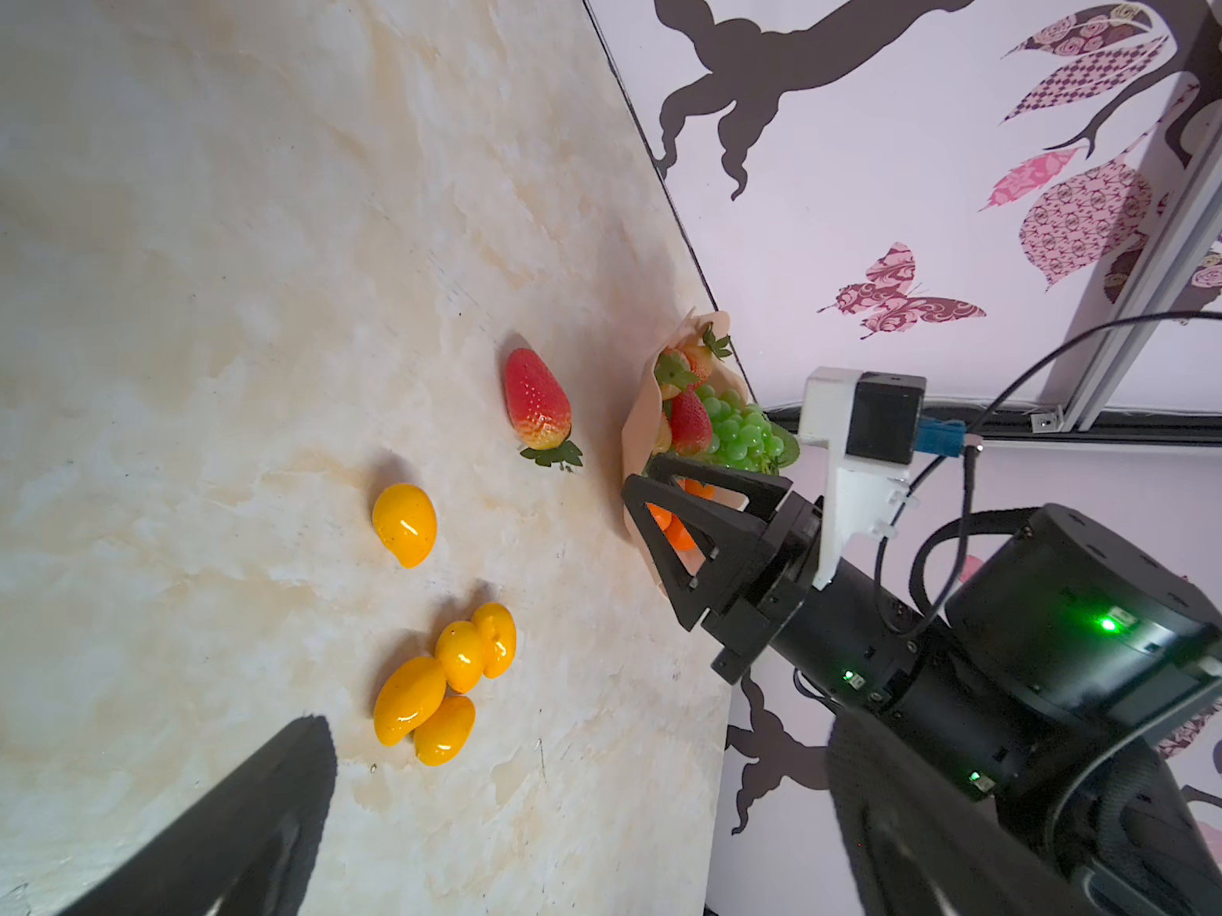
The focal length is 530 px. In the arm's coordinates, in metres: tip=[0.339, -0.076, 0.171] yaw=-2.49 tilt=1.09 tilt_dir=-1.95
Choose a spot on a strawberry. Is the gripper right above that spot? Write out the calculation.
Strawberry: pixel (539, 409)
Spot straight below the gripper: (176, 615)
Offset right in the picture ≈ 0.170 m
Offset up in the picture ≈ 0.075 m
Picture right, in the arm's axes = (cos(yaw), sin(yaw)) = (cos(-2.49), sin(-2.49)) = (-0.795, -0.606)
Picture up, in the arm's axes = (-sin(yaw), cos(yaw)) = (0.606, -0.795)
Move = offset right × picture right + offset up × picture up = 0.170 × (-0.795, -0.606) + 0.075 × (0.606, -0.795) = (-0.090, -0.163) m
New position = tip + move = (0.339, -0.076) + (-0.090, -0.163) = (0.249, -0.239) m
Length of the move = √((-0.090)² + (-0.163)²) = 0.186 m
Lined up (within 0.02 m)? 0.186 ≥ 0.02, so no
